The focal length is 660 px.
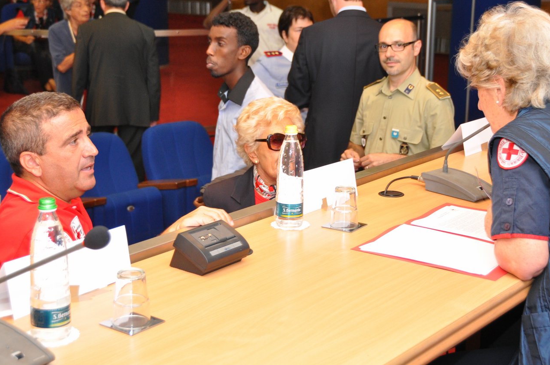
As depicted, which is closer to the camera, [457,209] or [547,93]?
[547,93]

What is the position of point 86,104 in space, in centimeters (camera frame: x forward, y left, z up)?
(523, 149, 62)

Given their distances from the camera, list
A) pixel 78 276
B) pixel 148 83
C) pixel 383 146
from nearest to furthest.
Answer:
pixel 78 276 → pixel 383 146 → pixel 148 83

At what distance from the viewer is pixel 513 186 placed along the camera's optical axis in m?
1.75

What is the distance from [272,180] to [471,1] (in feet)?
14.9

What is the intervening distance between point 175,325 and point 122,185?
2577 millimetres

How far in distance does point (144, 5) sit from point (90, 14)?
2886mm

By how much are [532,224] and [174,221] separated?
2.74 metres

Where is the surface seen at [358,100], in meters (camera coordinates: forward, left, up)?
(4.31, -0.55, 0.54)

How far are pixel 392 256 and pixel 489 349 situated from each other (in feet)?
1.54

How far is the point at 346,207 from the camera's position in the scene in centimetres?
227

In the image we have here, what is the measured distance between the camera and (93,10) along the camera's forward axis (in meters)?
6.31

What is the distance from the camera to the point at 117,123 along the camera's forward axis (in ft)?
16.7

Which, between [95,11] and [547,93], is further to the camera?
[95,11]

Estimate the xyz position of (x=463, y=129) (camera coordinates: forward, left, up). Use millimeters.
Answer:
(2962, -861, 243)

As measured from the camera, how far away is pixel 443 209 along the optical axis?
2.45 metres

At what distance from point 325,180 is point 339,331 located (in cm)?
96

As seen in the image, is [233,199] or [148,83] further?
[148,83]

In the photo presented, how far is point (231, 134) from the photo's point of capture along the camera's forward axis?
11.5 ft

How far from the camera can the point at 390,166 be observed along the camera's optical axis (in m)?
3.02

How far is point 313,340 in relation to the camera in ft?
4.94

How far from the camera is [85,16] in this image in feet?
18.4

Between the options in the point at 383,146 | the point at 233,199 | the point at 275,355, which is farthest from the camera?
the point at 383,146
